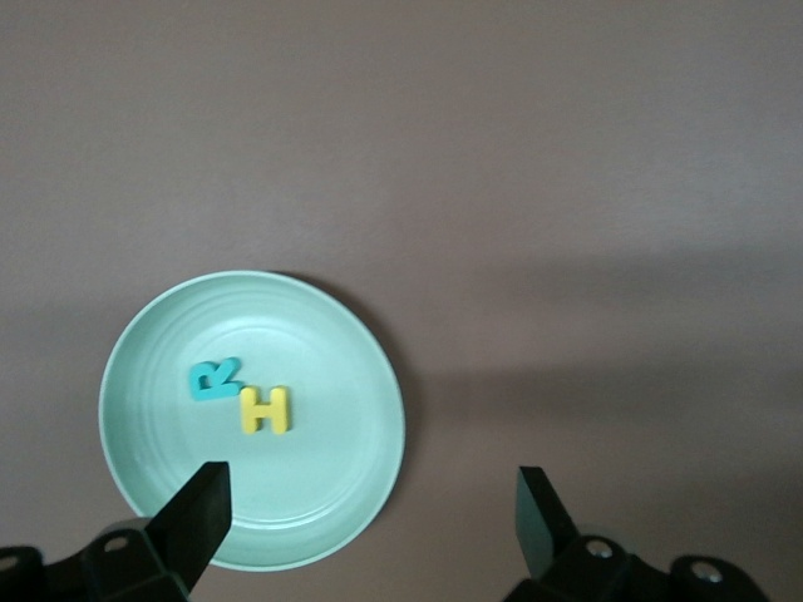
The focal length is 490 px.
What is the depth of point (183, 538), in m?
0.120
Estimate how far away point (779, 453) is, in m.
0.318
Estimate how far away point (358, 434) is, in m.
0.326
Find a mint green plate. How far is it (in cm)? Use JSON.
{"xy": [310, 485], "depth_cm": 33.3}
